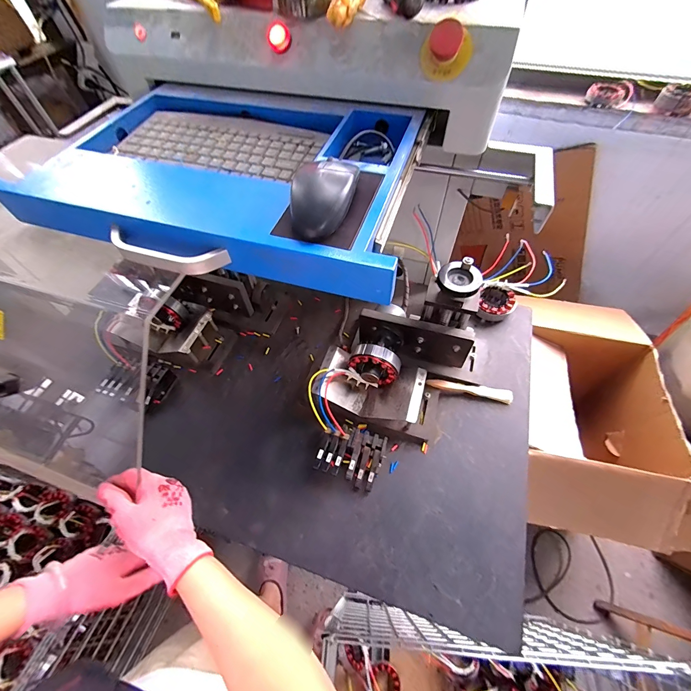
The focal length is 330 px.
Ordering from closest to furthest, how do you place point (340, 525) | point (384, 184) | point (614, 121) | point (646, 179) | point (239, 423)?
point (384, 184), point (340, 525), point (239, 423), point (614, 121), point (646, 179)

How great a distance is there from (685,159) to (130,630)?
1.998 metres

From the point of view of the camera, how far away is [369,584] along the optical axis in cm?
45.8

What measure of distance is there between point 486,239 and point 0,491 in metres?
1.820

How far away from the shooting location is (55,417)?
794 mm

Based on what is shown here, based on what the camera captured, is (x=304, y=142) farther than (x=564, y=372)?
No

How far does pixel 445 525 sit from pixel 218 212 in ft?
1.711

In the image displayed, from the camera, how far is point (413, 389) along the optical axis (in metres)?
0.548

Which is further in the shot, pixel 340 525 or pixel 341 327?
pixel 341 327

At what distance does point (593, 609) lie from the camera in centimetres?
100.6

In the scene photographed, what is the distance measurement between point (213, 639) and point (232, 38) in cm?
71.8

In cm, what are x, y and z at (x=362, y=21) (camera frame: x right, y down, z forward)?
(2.1, -40.6, 40.9)

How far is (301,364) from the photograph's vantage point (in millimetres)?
651

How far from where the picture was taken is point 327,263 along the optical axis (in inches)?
12.17

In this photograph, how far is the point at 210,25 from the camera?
44.8 cm

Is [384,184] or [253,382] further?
[253,382]

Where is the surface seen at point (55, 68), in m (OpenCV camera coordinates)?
(-1.196, -1.141, 1.346)

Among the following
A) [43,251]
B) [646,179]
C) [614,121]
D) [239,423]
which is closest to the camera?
[43,251]

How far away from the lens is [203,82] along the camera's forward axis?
1.570ft

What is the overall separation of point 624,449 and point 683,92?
3.169 ft

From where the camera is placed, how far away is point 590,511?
32.48 inches

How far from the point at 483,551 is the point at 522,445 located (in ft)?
0.605

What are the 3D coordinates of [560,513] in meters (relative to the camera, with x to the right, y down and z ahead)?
(0.547, 0.426, 0.828)
